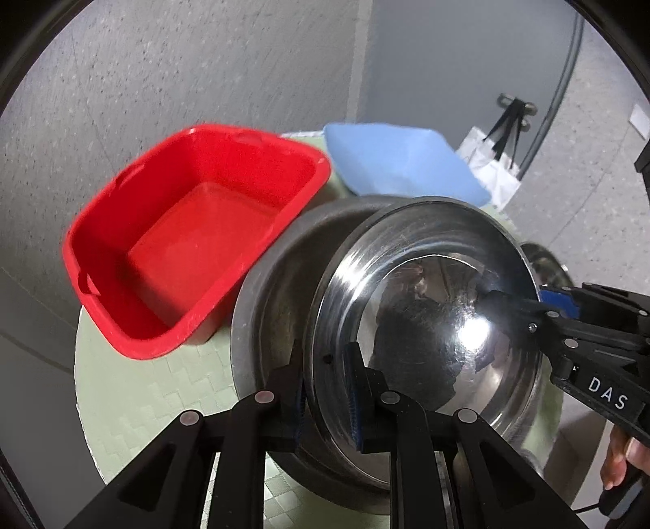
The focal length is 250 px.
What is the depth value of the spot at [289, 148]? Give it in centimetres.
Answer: About 27.4 centimetres
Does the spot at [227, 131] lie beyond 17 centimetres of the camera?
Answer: Yes
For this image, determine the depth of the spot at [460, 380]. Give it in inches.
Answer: About 6.5 inches
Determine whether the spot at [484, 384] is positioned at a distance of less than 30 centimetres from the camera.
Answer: Yes
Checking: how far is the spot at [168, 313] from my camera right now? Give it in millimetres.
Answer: About 268 millimetres
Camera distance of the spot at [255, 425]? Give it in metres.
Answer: About 0.064 metres
